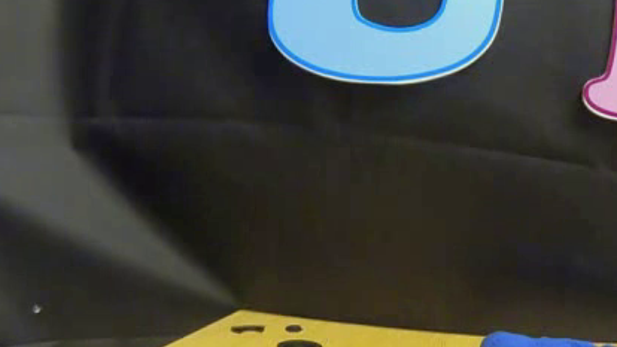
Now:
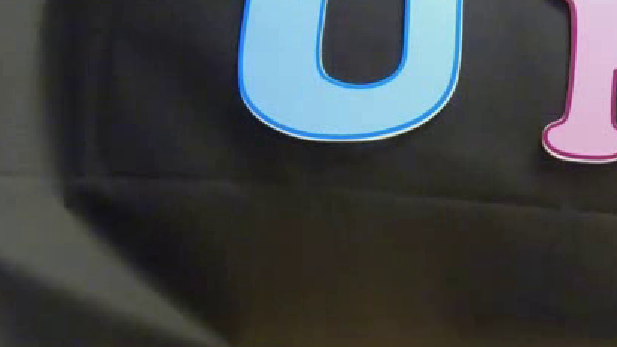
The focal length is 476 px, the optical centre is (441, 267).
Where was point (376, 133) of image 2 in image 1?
[410, 76]
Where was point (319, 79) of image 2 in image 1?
[354, 20]
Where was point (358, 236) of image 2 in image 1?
[383, 186]
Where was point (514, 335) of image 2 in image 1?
[539, 300]
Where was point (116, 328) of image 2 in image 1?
[118, 277]
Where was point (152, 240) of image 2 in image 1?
[162, 184]
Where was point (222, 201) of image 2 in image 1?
[240, 145]
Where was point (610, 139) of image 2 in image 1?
out of view
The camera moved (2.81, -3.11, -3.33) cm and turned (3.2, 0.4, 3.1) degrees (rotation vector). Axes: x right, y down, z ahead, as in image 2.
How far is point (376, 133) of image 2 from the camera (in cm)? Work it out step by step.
Same point in image 1: (410, 76)
Lens distortion: too large to triangulate
Estimated depth: about 57.8 cm
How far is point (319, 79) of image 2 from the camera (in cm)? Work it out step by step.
Same point in image 1: (354, 20)
Lens distortion: too large to triangulate
Estimated depth: about 55.3 cm
